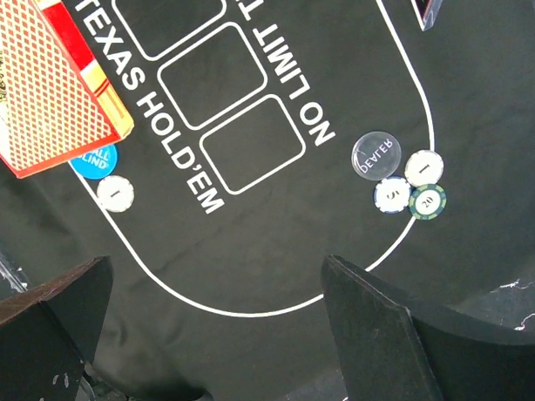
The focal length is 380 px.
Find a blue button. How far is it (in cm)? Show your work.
Location: (96, 165)
Edges: (77, 171), (118, 157)
Size in the image = sqrt((118 - 77)^2 + (171 - 157)^2) = 43 px
Actual size: about 4.5 cm
Depth = focal length * actual size / size in the image = 380 * 4.5 / 43 = 39.8 cm
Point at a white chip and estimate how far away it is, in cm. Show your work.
Location: (393, 187)
Edges: (392, 177), (392, 213)
Size in the image = 213 - 177 = 36 px
Actual size: about 3.8 cm
Depth = focal length * actual size / size in the image = 380 * 3.8 / 36 = 40.1 cm
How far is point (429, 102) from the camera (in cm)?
37.8
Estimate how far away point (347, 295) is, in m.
0.119
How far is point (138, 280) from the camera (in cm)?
42.8
